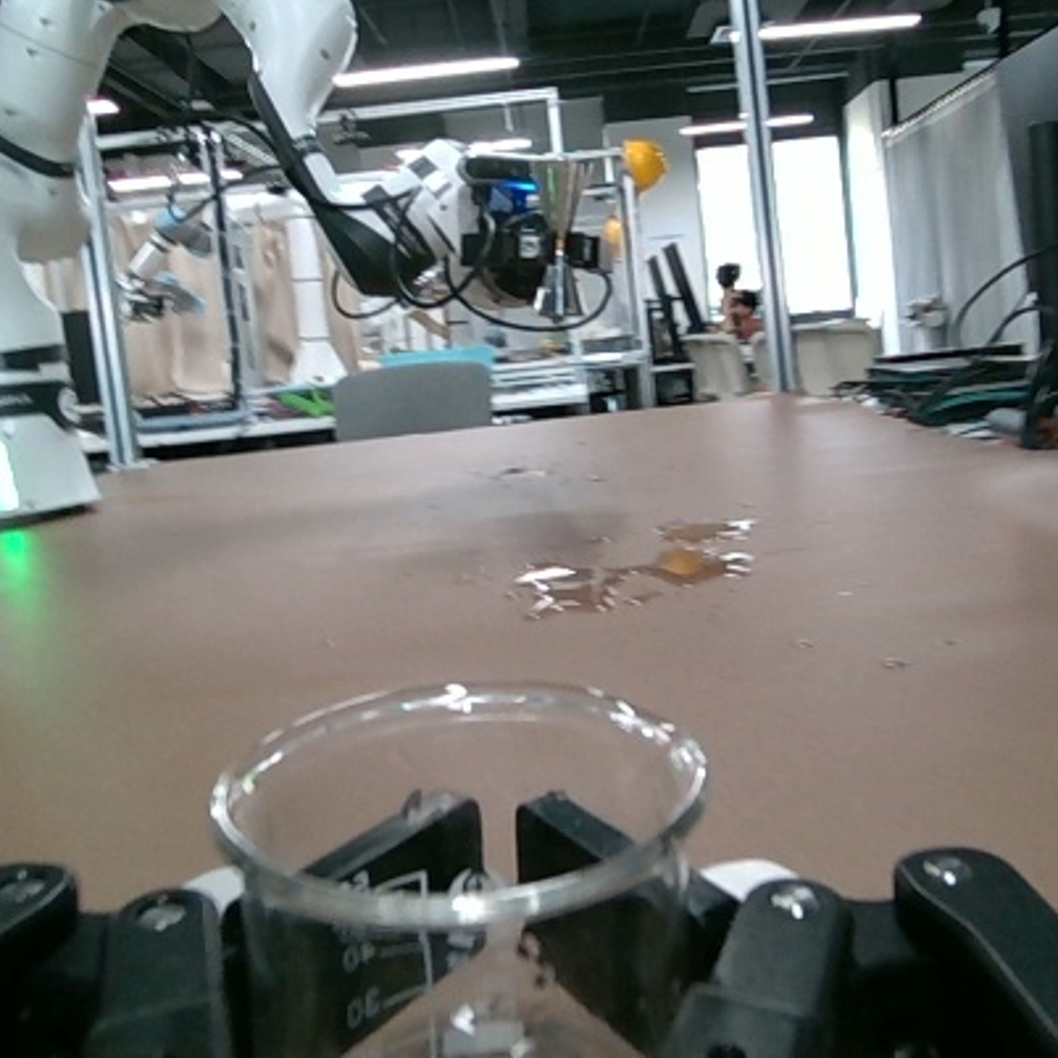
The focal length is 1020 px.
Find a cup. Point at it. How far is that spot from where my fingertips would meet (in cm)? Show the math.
Where the fingertips would meet: pixel (507, 801), depth ~ 16.4 cm
Cup: pixel (459, 854), depth ~ 13.5 cm
Forward = object depth - fingertip depth = 13.5 - 16.4 = -2.9 cm
Right of the fingertips ~ -0.4 cm
Down from the fingertips ~ -0.4 cm
Distance = sqrt(forward**2 + right**2 + down**2) = sqrt((-2.9)**2 + (-0.4)**2 + (-0.4)**2) = 3.0 cm
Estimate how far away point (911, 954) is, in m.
0.10
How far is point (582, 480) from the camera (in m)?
0.99
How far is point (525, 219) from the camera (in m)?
0.78
